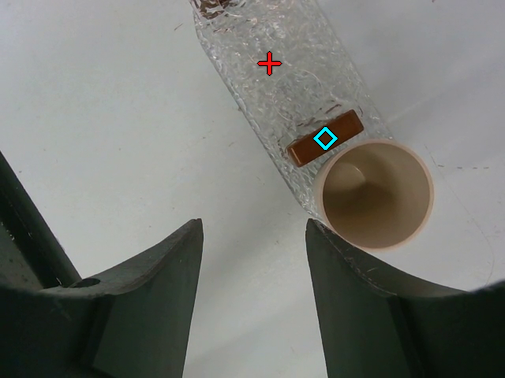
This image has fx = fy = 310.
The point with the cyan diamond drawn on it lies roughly 11.8 centimeters from the fingertips.
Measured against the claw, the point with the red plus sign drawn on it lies right.
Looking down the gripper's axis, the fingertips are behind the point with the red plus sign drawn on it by 21.2 centimeters.
